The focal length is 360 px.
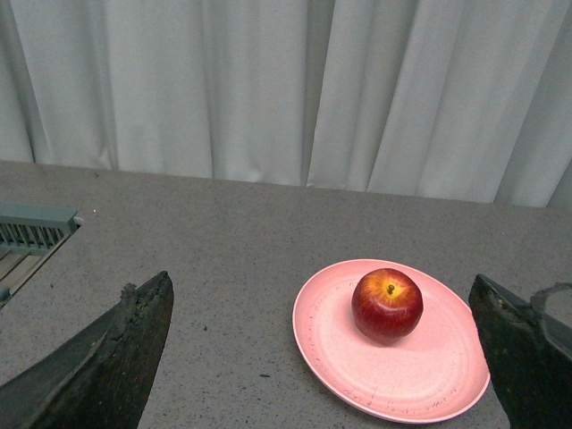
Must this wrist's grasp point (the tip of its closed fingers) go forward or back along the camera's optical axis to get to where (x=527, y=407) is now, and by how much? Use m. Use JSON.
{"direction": "back", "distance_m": 0.023}

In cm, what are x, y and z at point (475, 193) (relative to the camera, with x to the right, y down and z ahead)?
(39.7, -5.6, 74.4)

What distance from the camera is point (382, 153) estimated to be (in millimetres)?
689

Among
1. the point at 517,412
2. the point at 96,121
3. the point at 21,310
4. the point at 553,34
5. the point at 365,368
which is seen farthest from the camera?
the point at 96,121

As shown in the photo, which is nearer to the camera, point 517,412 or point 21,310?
point 517,412

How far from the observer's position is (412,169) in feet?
2.326

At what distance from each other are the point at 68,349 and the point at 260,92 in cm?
64.0

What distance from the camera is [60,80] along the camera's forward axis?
26.32 inches

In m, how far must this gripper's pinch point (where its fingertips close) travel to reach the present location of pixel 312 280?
0.375

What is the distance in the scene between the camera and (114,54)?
2.085ft

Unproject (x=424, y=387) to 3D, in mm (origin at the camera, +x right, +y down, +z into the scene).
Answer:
(148, 179, 378)

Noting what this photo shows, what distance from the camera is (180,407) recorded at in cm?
34.9

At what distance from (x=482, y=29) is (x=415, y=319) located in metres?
0.495

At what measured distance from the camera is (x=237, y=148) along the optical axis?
72.5cm

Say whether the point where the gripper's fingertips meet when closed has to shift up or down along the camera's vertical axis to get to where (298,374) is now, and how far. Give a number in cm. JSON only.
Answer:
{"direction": "down", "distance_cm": 15.0}

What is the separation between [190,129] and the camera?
0.704m

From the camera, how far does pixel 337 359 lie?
15.73 inches

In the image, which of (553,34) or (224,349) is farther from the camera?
(553,34)

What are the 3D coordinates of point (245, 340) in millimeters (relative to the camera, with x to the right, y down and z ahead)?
(-47, 143, 420)

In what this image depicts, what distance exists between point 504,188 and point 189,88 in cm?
67.5

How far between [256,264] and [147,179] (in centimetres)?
35.0

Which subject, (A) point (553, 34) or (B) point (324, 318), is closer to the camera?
(B) point (324, 318)

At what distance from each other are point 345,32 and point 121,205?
491 mm

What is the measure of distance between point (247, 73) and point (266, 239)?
11.92 inches

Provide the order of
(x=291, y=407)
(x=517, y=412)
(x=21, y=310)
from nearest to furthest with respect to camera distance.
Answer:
(x=517, y=412)
(x=291, y=407)
(x=21, y=310)

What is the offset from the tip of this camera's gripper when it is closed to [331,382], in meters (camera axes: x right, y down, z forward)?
(0.037, 0.150, 0.264)

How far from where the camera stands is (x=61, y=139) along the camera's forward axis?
2.411 ft
